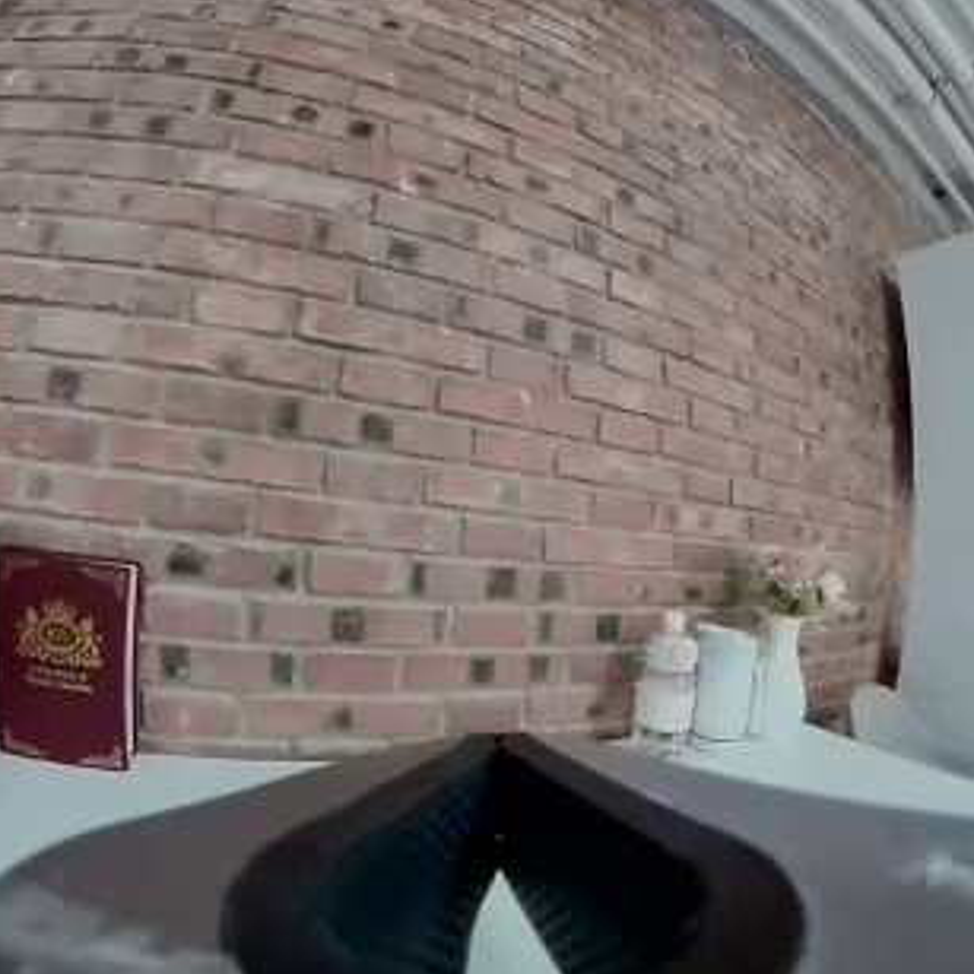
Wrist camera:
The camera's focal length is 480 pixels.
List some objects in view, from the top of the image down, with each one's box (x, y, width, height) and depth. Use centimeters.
- white flower vase: [752, 612, 54, 127], 63.4 cm
- white canister: [635, 612, 63, 137], 57.8 cm
- white canister: [692, 622, 66, 120], 60.8 cm

